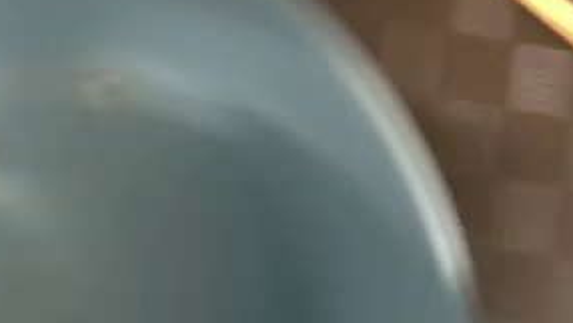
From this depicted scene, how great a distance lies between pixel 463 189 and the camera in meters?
0.11

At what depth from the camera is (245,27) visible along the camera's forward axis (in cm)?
10.1

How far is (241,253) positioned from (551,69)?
0.213 ft

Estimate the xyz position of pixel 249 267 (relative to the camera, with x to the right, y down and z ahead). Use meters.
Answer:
(-0.006, 0.018, 0.108)

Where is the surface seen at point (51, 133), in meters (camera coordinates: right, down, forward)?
(-0.039, -0.005, 0.112)

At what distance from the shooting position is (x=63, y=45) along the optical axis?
10.8 centimetres

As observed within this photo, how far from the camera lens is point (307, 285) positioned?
105 millimetres

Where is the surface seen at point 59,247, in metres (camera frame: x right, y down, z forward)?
(-0.038, 0.015, 0.112)

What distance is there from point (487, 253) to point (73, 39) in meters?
0.08

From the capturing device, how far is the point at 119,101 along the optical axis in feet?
0.36

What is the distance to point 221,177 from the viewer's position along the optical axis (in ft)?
0.36

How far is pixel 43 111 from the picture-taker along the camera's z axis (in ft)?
0.37

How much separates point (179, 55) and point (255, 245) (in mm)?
33

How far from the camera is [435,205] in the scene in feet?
0.37

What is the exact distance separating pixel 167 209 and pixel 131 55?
2.6cm

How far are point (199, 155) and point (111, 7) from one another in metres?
0.03

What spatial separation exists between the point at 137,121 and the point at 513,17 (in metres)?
0.07

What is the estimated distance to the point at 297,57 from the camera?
0.330ft
